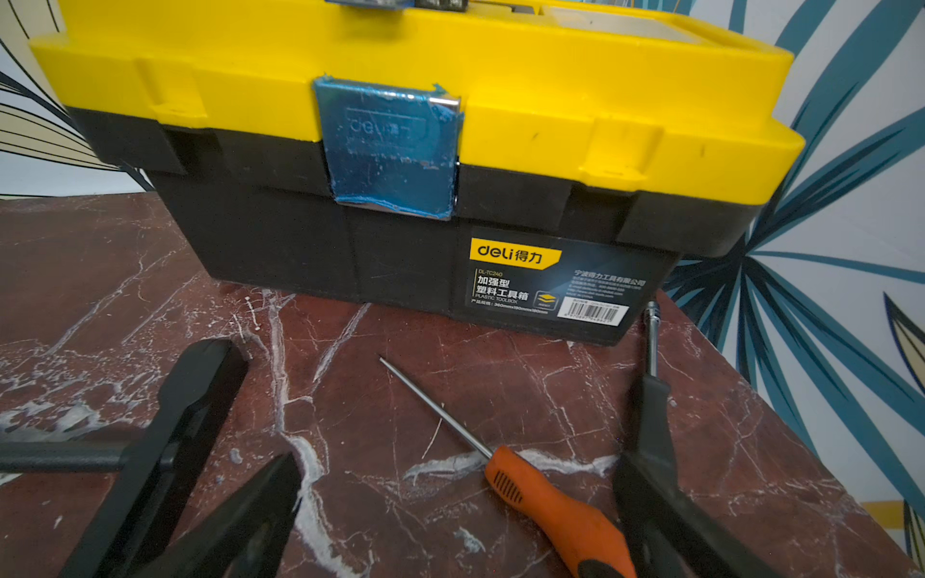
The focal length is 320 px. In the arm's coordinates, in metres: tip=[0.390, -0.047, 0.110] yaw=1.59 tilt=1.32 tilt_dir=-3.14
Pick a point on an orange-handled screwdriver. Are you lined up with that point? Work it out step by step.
Orange-handled screwdriver: at (549, 505)
Spot straight below the gripper: (442, 555)
Error right in the image ≈ 0.050 m
Error up in the image ≈ 0.016 m
Image right, in the arm's axes = (cos(yaw), sin(yaw)) = (cos(1.59), sin(1.59)) = (-0.019, 1.000)
Image up, in the arm's axes = (-sin(yaw), cos(yaw)) = (-1.000, -0.019)
Move = error right · image right + error up · image up = 0.050 · (-0.019, 1.000) + 0.016 · (-1.000, -0.019) = (-0.017, 0.050) m
Target = tip + move = (0.390, -0.047) + (-0.017, 0.050) = (0.373, 0.003) m
Length of the move = √((-0.017)² + 0.050²) = 0.053 m
Lined up (within 0.02 m)? 0.053 ≥ 0.02, so no
